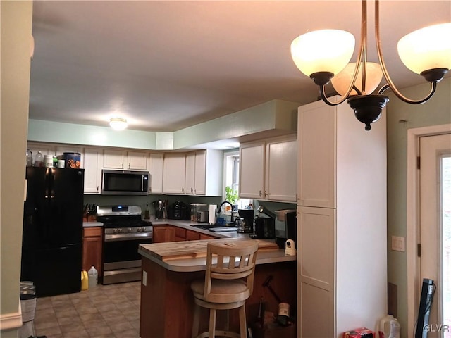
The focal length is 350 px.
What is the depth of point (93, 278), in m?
4.898
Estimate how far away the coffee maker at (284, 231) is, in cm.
340.2
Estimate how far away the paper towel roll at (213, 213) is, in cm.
525.8
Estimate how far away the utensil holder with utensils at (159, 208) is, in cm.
619.5
